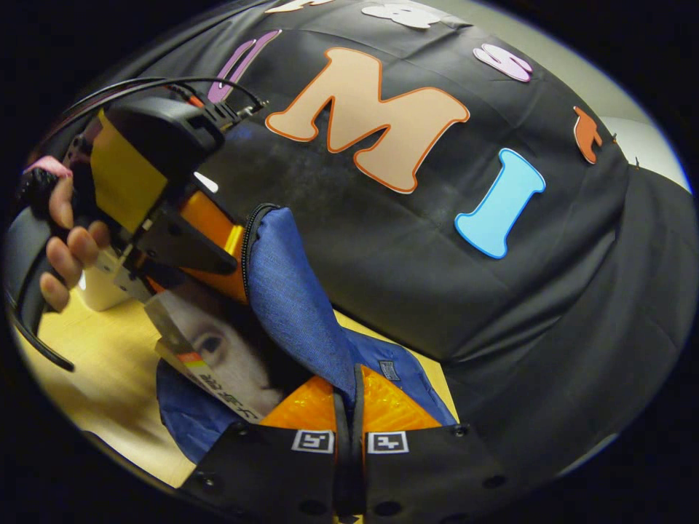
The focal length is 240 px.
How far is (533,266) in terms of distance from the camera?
499mm

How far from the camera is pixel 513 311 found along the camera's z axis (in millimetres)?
553

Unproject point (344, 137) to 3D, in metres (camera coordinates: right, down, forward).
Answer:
(-0.013, -0.300, 0.427)

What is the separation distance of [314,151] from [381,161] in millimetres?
146

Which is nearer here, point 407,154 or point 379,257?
point 407,154

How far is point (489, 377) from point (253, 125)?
114.3 centimetres

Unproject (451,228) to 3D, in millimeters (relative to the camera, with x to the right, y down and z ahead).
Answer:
(233, -90, 494)

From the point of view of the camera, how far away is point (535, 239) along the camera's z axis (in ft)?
1.55

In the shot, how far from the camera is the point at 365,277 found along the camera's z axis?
560 millimetres

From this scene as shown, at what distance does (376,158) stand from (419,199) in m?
0.14

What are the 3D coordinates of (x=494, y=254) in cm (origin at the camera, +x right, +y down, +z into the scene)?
(36.5, -2.4, 50.3)

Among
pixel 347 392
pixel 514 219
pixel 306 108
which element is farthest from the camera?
pixel 514 219

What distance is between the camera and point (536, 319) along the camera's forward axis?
554 mm

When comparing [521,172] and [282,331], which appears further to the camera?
[521,172]

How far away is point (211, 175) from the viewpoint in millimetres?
492

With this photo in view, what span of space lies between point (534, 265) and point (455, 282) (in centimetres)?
25.7

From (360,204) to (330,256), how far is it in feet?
0.50

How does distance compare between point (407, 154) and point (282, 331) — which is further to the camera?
point (407, 154)

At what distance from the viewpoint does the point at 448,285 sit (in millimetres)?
547

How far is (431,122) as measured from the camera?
0.40m

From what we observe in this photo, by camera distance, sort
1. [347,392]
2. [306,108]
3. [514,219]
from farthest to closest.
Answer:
[514,219], [306,108], [347,392]

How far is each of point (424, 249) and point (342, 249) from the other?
0.19 meters

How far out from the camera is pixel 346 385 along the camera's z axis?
0.09 metres
